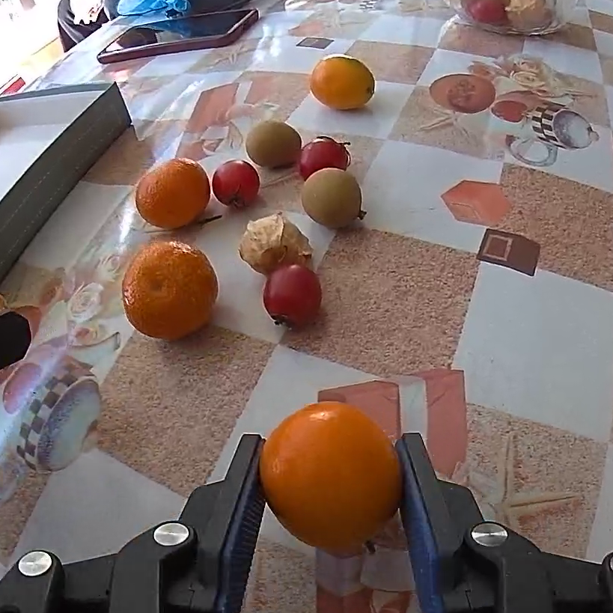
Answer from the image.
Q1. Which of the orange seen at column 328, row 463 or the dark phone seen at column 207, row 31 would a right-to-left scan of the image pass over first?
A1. the orange

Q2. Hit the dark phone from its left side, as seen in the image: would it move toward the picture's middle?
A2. yes

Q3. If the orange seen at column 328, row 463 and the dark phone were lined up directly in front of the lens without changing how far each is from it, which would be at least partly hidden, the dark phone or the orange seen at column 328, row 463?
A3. the dark phone

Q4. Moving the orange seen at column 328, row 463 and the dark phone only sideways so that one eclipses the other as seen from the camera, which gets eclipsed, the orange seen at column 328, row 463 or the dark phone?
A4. the dark phone

